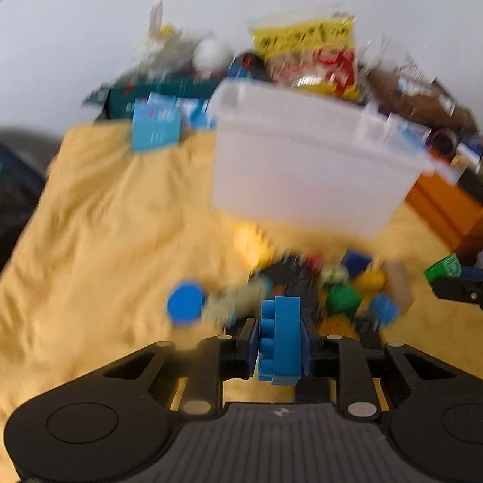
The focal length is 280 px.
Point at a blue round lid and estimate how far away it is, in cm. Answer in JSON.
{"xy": [185, 303], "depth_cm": 23.3}
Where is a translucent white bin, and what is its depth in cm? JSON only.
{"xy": [309, 164], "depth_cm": 29.0}
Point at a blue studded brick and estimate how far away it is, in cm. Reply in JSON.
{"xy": [282, 343], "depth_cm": 13.4}
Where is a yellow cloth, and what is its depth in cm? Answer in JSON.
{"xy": [91, 239], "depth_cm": 26.0}
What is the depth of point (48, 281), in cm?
20.9
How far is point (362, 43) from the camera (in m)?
0.564
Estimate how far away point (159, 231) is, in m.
0.284
